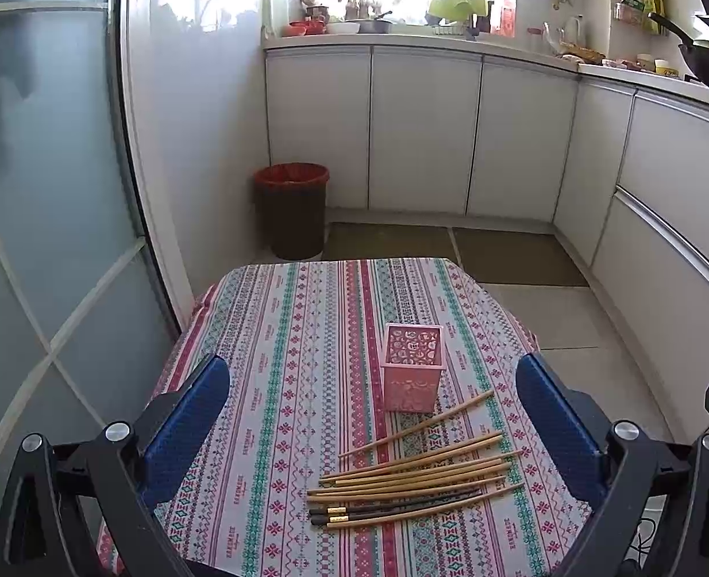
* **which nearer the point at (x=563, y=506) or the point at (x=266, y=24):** the point at (x=563, y=506)
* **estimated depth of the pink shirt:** pink shirt not found
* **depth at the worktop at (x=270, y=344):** 57.3 cm
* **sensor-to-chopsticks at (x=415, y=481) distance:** 37.7 cm
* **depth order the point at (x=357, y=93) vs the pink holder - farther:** the point at (x=357, y=93)
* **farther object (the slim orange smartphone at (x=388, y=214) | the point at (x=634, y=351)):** can't see any slim orange smartphone
